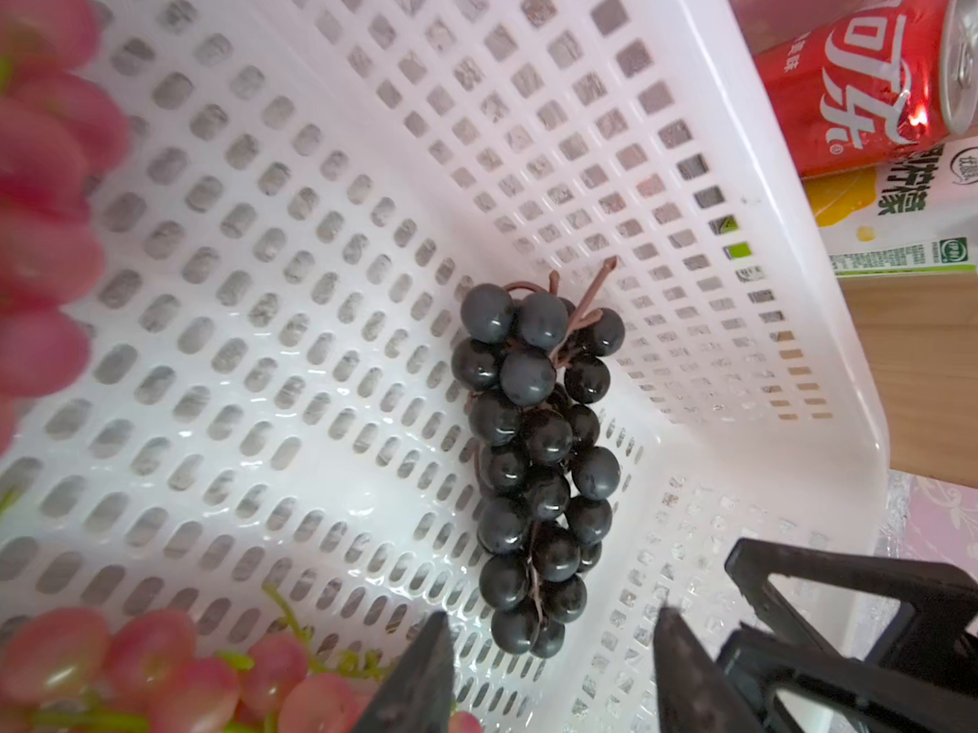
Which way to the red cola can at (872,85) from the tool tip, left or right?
right
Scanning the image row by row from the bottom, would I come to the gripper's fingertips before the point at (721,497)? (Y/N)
Y
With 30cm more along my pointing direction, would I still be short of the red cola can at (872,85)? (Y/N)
N
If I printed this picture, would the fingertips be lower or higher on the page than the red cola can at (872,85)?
lower
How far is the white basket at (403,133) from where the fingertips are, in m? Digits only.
0.142
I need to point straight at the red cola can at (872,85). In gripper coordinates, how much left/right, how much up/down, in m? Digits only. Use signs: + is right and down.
[0.134, -0.101]
